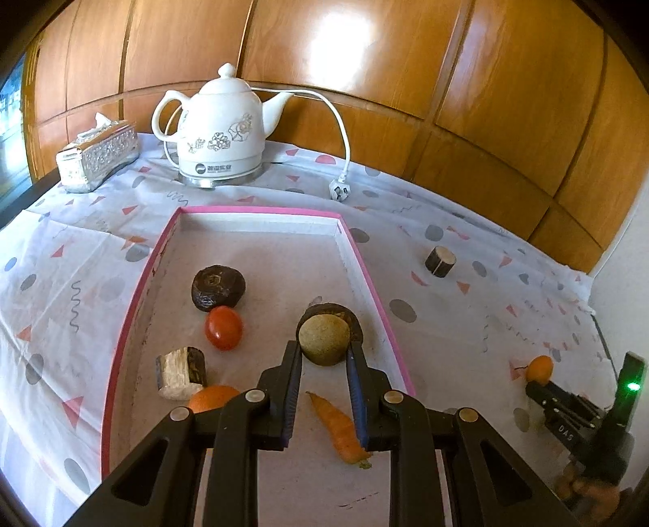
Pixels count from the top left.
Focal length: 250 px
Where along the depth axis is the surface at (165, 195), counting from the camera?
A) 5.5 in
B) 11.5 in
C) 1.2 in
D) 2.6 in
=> B
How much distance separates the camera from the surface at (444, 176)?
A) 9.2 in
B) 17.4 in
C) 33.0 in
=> B
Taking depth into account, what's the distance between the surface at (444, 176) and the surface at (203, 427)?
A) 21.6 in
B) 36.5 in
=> A
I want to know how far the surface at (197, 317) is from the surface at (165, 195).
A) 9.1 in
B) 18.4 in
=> A
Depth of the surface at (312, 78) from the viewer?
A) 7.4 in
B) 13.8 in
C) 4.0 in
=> B
